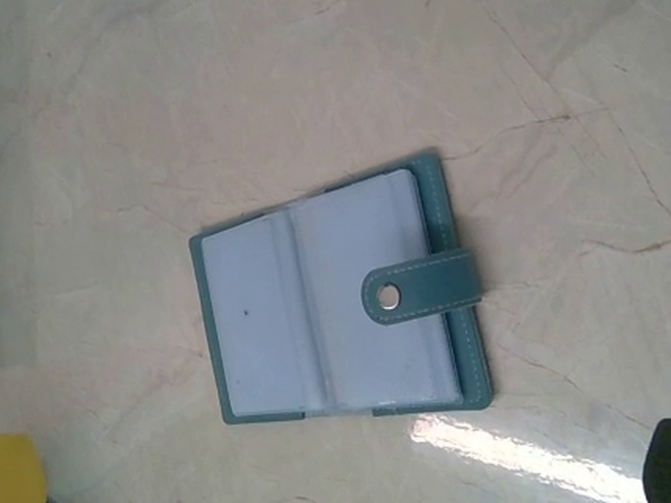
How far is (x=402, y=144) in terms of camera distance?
0.857 feet

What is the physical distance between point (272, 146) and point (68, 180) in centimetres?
20.4

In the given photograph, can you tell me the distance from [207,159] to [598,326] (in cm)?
21.9

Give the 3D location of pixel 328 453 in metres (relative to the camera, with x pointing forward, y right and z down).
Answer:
(0.301, -0.003, 0.098)

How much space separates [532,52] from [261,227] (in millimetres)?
151

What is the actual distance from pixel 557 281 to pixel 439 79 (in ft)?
0.304

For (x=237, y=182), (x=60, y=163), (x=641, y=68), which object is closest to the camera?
(x=641, y=68)

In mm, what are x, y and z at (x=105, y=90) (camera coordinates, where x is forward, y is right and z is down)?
(398, -150, -106)

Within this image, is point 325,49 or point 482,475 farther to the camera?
point 325,49

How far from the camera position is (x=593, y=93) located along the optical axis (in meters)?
0.211

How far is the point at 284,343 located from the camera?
299mm

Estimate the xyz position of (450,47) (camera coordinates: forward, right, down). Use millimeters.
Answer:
(243, 46, -82)

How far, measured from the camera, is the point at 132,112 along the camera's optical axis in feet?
1.254

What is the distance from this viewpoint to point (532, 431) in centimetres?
23.5

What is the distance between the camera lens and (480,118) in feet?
0.781

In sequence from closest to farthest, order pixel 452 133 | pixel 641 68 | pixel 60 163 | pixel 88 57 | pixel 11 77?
pixel 641 68 < pixel 452 133 < pixel 88 57 < pixel 60 163 < pixel 11 77

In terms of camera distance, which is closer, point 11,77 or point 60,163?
point 60,163

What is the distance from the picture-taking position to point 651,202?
0.664ft

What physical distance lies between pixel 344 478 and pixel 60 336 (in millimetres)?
268

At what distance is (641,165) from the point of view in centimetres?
20.4

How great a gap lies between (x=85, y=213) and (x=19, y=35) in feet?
0.537

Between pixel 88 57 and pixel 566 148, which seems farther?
pixel 88 57

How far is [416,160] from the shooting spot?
0.254 m
